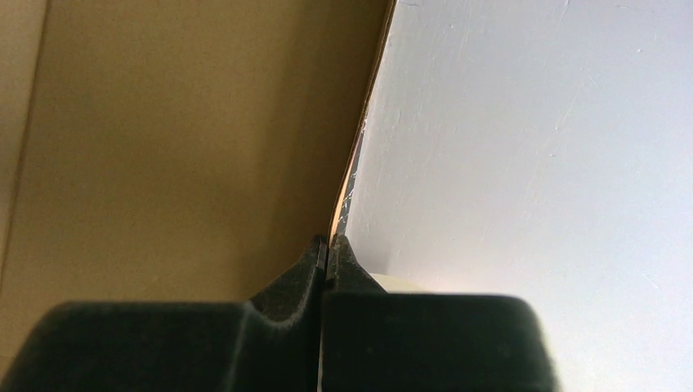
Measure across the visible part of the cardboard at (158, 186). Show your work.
Real span ≈ 13.5 cm
Opposite edges: (17, 186), (339, 186)
Span in the image = 339 − 17 = 322 px
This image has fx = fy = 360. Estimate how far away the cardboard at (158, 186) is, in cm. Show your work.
Depth = focal length × real span ÷ span in the image = 360 × 13.5 ÷ 322 = 15.1 cm
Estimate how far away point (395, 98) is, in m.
0.58
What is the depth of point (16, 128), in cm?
14.4
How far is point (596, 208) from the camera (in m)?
0.53
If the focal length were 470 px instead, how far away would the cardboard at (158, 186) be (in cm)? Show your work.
Depth = focal length × real span ÷ span in the image = 470 × 13.5 ÷ 322 = 19.7 cm
